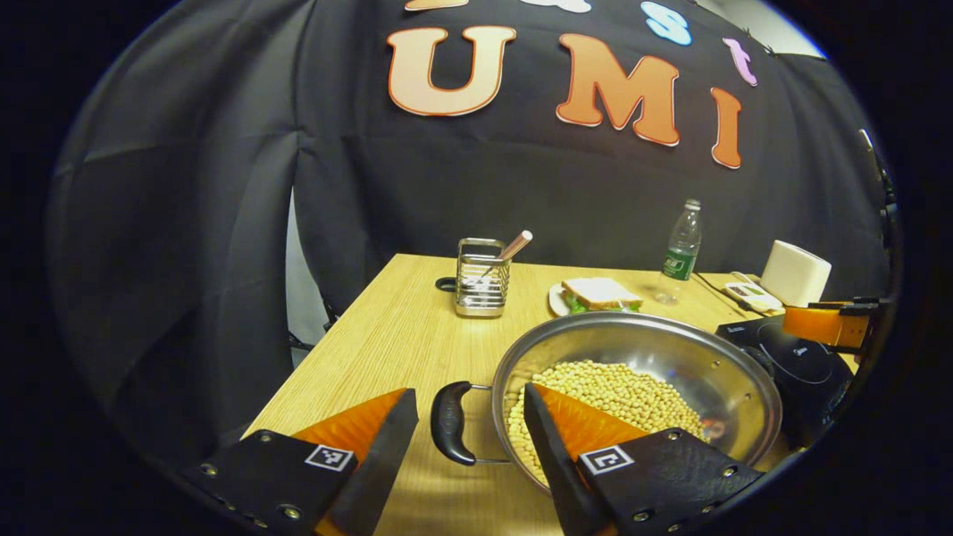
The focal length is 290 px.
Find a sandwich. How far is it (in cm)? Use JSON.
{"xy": [593, 293], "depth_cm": 40.9}
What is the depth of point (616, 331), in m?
0.269
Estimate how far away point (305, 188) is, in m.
0.591
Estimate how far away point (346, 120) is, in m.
0.591
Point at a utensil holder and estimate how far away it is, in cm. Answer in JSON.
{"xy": [481, 269], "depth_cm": 38.4}
